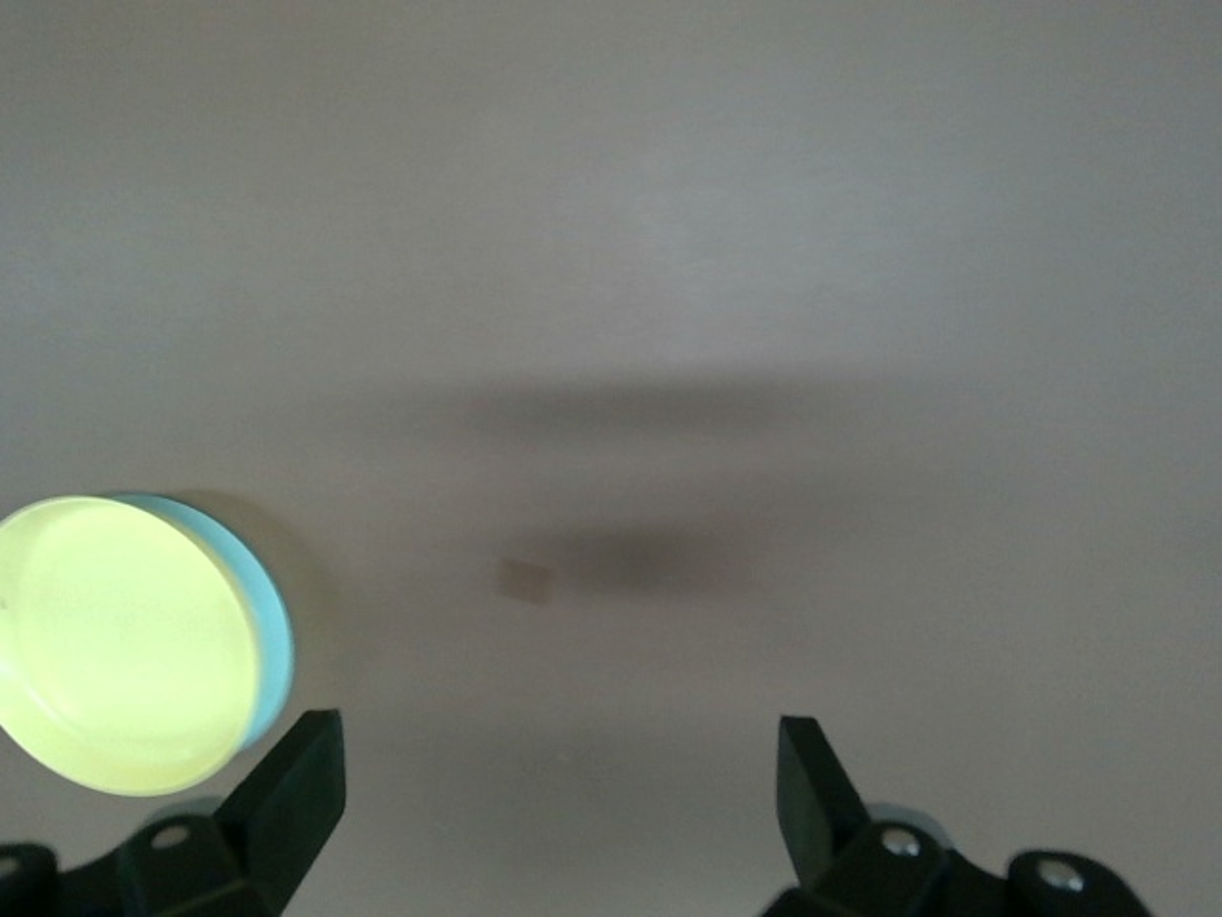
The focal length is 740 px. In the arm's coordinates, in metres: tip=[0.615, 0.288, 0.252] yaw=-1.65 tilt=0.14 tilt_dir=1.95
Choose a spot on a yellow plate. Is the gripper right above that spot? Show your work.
Yellow plate: at (128, 640)
Where the gripper would land: (649, 488)
Gap right in the picture ≈ -0.315 m
Gap up in the picture ≈ -0.095 m
Picture right, in the arm's axes = (cos(yaw), sin(yaw)) = (cos(-1.65), sin(-1.65)) = (-0.079, -0.997)
Picture up, in the arm's axes = (-sin(yaw), cos(yaw)) = (0.997, -0.079)
Move = gap right × picture right + gap up × picture up = -0.315 × (-0.079, -0.997) + (-0.095) × (0.997, -0.079) = (-0.070, 0.322) m
Target = tip + move = (0.615, 0.288) + (-0.070, 0.322) = (0.545, 0.610) m
Length of the move = √((-0.070)² + 0.322²) = 0.330 m
Lined up (within 0.02 m)? 0.330 ≥ 0.02, so no
